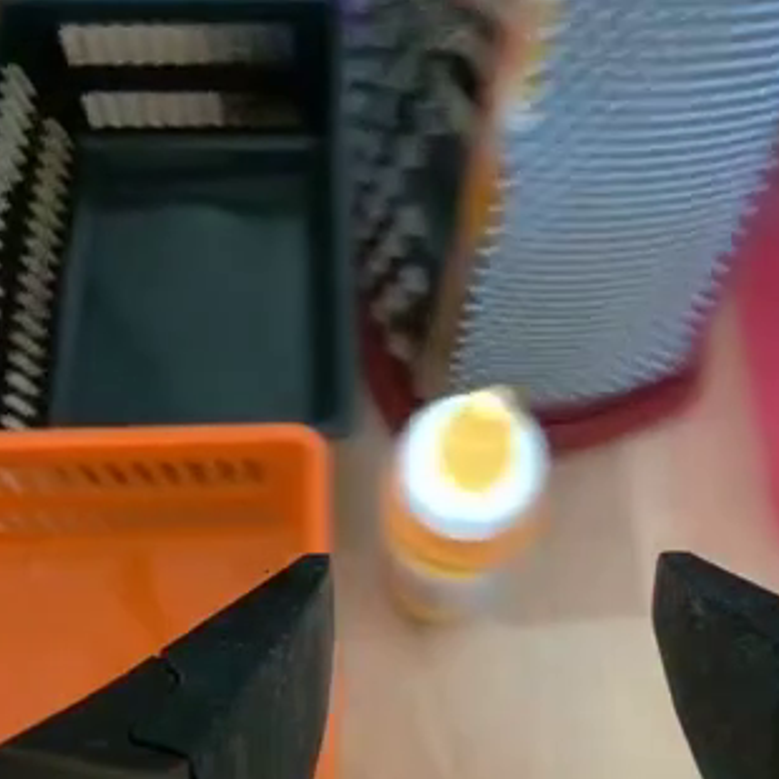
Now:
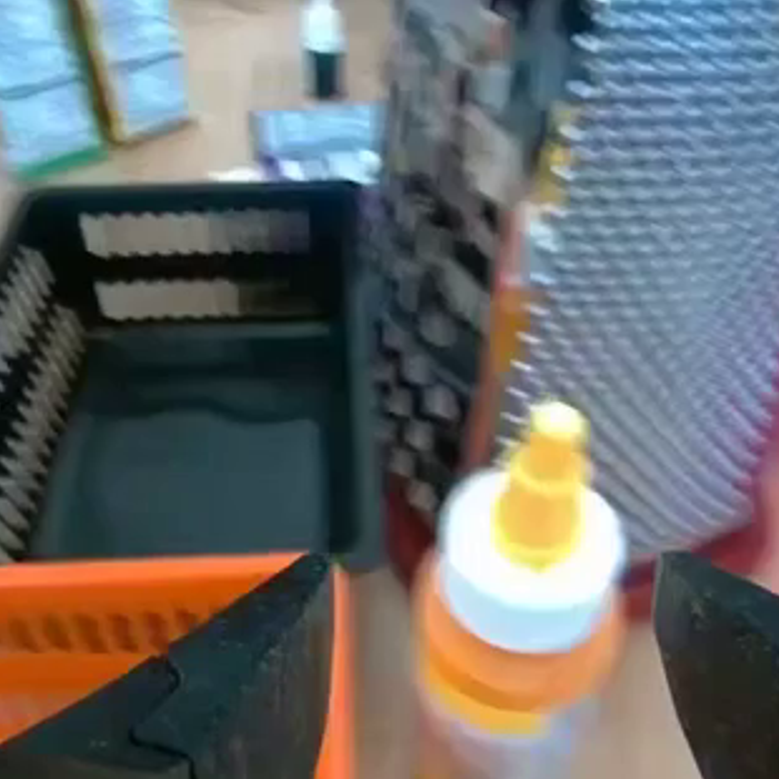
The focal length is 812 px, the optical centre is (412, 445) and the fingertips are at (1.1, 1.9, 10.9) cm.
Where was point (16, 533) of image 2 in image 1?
[37, 362]
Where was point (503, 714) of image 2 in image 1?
[447, 570]
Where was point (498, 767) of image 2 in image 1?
[444, 594]
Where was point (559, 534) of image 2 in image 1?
[490, 472]
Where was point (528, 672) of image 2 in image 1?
[467, 550]
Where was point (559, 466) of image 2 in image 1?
[497, 429]
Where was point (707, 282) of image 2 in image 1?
[670, 169]
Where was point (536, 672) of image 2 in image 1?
[473, 550]
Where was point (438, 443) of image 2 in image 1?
[413, 306]
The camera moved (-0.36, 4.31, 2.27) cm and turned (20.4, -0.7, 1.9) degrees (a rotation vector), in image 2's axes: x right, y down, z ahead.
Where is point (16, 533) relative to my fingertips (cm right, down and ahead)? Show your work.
In image 1: (37, 362)
Lens distortion: small
Without the rotation = (37, 362) rotated by (-20.4, 0.7, -1.9) degrees = (40, 668)
Parallax in y = 668 - 533 = 135 px
Pixels from centre = 668 - 445 = 223 px
Depth = (focal length · move down - pixels from centre · move ahead) / parallax = (812 · 4.31 - 223 · 2.27) / 135 = (3499.72 - 506.21) / 135 = 2993.51 / 135 = 22.2 cm
Right of the camera = (x - centre x) · depth / focal length = (16 - 412) · 22.2 / 812 = -10.8 cm
Down from the camera = (y - centre y) · depth / focal length = (533 - 445) · 22.2 / 812 = 2.4 cm
From the fingertips = (right, down, depth) - fingertips = (-10.8, 2.4, 22.2) - (1.1, 1.9, 10.9) = (-11.9, 0.5, 11.3) cm
If I closed now, would that point be between the fingertips? no
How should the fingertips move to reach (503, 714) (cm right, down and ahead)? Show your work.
In image 1: (447, 570)
Lens distortion: small
Without the rotation = (447, 570) rotated by (-20.4, 0.7, -1.9) degrees = (472, 896)
Parallax in y = 896 - 714 = 182 px
Pixels from centre = 896 - 445 = 451 px
Depth = (focal length · move down - pixels from centre · move ahead) / parallax = (812 · 4.31 - 451 · 2.27) / 182 = (3499.72 - 1023.77) / 182 = 2475.95 / 182 = 13.6 cm
Right of the camera = (x - centre x) · depth / focal length = (503 - 412) · 13.6 / 812 = 1.5 cm
Down from the camera = (y - centre y) · depth / focal length = (714 - 445) · 13.6 / 812 = 4.5 cm
From the fingertips = (right, down, depth) - fingertips = (1.5, 4.5, 13.6) - (1.1, 1.9, 10.9) = (0.4, 2.6, 2.7) cm
If I closed now, would that point be between the fingertips? no
